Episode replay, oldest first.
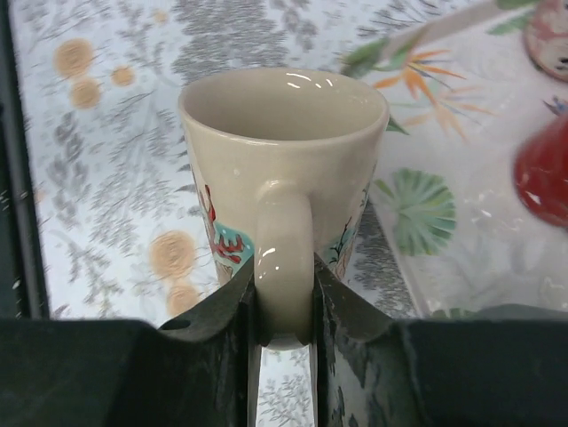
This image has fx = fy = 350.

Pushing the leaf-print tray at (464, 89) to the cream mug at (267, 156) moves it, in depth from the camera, closer
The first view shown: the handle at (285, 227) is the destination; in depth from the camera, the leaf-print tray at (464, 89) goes closer
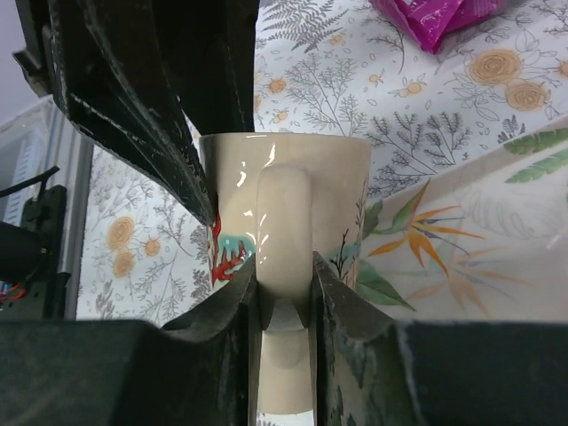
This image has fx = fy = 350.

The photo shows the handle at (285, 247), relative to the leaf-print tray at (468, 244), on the left.
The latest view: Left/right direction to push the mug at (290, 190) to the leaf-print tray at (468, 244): right.
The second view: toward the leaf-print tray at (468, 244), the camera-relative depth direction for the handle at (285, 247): farther
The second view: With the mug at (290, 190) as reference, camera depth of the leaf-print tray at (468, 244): farther.
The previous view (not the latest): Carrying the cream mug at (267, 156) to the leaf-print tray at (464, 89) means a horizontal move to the right in the frame.
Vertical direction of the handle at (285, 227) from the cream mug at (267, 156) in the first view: down
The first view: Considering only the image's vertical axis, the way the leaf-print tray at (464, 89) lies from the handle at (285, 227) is up.
